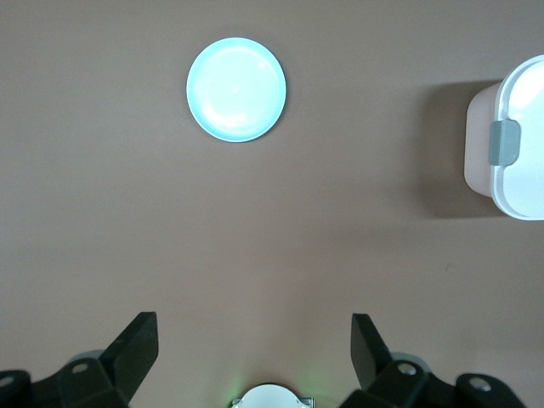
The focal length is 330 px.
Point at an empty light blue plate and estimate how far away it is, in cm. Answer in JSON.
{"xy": [237, 89], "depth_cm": 61.8}
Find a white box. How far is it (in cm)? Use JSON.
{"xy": [513, 144], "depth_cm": 47.3}
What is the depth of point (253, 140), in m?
0.642
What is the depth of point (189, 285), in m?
0.704
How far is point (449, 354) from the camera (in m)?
0.711
